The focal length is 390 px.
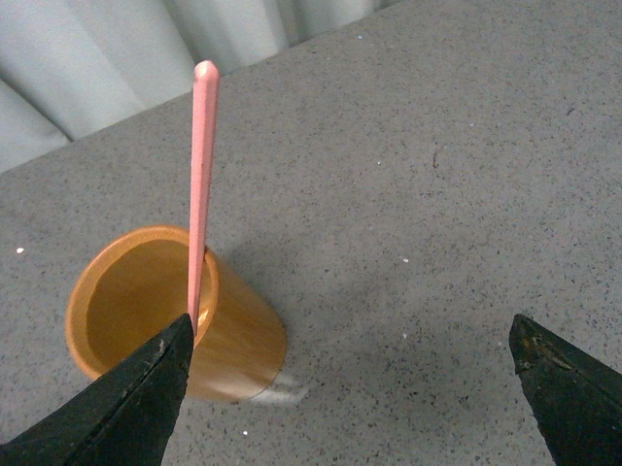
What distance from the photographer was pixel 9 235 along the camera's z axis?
0.392 m

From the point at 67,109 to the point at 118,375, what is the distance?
456 mm

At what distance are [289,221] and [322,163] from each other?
0.217ft

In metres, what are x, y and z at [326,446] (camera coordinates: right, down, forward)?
(0.010, 0.139, 0.257)

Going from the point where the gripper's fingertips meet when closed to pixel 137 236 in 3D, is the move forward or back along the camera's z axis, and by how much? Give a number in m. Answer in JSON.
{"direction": "forward", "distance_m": 0.102}

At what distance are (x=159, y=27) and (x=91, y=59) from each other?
74mm

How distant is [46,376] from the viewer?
0.315 m

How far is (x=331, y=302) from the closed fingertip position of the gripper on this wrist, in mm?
201

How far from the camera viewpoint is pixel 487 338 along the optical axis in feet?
0.879

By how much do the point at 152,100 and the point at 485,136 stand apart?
1.153ft

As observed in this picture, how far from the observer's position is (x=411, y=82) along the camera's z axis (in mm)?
385

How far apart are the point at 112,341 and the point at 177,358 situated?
137 millimetres

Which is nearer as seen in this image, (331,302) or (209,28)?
(331,302)

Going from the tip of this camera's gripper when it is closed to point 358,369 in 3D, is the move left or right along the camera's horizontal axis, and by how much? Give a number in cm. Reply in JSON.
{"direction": "right", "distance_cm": 2.5}

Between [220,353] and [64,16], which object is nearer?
[220,353]

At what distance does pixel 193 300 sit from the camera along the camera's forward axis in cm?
19.4

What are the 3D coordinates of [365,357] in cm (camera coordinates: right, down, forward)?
(3.9, 8.6, 27.7)

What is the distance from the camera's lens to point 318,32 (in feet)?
1.584

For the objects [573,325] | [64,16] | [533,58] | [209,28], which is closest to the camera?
[573,325]

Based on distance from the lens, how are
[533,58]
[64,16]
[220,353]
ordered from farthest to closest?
[533,58], [64,16], [220,353]

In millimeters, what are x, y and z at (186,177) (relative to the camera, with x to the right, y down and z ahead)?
(-124, -60, 382)

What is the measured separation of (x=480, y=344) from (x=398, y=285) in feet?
0.226

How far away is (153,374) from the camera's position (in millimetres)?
78

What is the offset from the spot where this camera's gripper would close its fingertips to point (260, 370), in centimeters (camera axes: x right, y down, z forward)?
(-4.0, 6.3, 14.9)

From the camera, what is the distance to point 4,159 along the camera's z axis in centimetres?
42.6

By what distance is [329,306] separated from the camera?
0.298 meters

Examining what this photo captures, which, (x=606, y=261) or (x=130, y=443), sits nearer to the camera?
(x=130, y=443)
